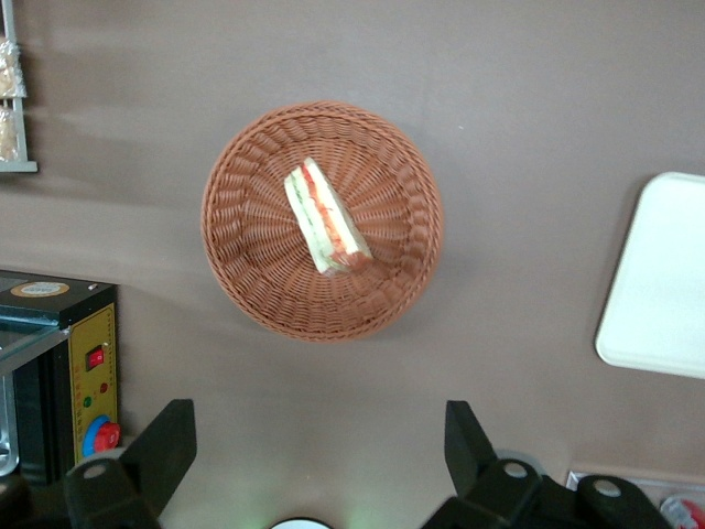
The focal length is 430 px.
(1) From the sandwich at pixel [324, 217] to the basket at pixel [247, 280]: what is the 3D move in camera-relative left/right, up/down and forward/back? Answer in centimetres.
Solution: left by 10.8, down by 7.1, forward by 9.0
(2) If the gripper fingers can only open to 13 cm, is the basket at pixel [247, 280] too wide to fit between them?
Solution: yes
